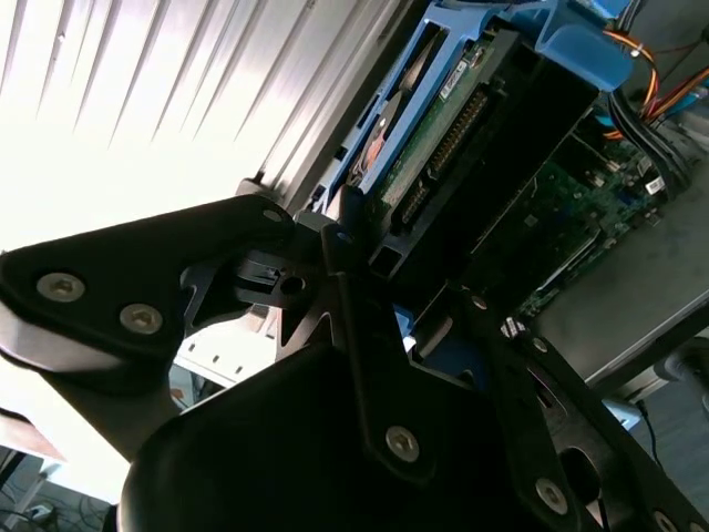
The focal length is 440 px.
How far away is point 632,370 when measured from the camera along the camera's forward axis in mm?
408

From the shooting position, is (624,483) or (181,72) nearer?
(624,483)

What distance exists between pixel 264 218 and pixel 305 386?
0.048m

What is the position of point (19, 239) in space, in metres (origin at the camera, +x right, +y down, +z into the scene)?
(-0.443, -0.031, 0.575)

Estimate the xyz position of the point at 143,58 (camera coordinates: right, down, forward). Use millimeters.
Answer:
(-216, -211, 446)

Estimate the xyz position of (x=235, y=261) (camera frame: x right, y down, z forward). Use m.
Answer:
(-0.028, -0.001, 0.103)

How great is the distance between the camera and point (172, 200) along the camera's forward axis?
0.532 metres

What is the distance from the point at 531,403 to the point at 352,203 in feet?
0.292

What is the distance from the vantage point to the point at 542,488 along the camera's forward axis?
0.237 feet

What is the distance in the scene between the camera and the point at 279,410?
69 mm

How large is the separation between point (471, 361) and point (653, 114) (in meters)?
0.393

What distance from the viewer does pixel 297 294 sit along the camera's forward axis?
0.370ft

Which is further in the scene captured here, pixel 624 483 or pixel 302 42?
pixel 302 42

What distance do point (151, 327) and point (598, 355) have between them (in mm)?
485

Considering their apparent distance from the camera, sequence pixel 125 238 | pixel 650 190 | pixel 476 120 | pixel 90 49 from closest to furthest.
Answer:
pixel 125 238 → pixel 476 120 → pixel 650 190 → pixel 90 49

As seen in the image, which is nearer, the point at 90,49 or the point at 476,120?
the point at 476,120

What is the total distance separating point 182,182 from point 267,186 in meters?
0.102

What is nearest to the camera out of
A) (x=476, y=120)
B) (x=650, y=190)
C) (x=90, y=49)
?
(x=476, y=120)

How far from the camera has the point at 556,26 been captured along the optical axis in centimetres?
9.7

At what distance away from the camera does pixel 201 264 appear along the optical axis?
9.0 cm

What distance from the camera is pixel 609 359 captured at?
1.401 feet

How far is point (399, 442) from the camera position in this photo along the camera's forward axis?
0.068m

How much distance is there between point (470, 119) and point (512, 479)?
0.083m
